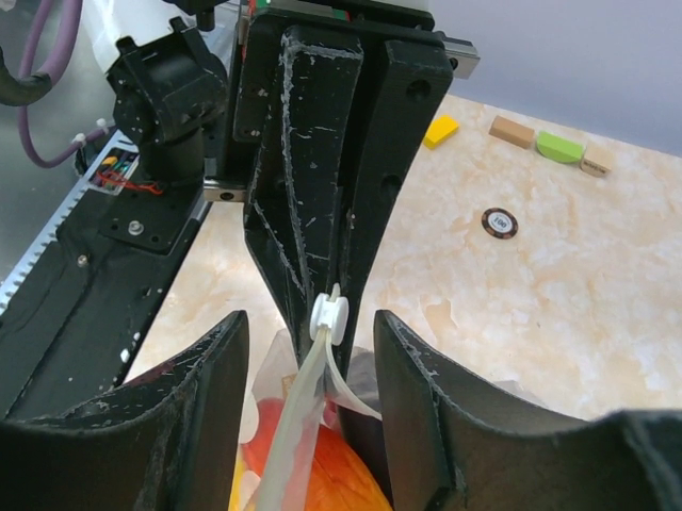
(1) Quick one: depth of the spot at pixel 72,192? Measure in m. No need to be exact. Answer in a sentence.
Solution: The range from the camera to the spot at pixel 72,192 is 0.44 m.
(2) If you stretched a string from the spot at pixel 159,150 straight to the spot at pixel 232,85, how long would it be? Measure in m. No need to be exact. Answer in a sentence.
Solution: Measured point to point, the spot at pixel 159,150 and the spot at pixel 232,85 are 0.28 m apart.
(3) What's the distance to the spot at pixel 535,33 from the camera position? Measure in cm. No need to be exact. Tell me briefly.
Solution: The depth of the spot at pixel 535,33 is 58 cm.
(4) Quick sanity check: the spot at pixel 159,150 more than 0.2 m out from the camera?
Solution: Yes.
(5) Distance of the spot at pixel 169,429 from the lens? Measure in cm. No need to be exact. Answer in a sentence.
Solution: The range from the camera to the spot at pixel 169,429 is 7 cm.
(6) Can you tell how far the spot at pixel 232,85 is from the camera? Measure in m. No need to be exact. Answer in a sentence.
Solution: The camera is separated from the spot at pixel 232,85 by 0.16 m.
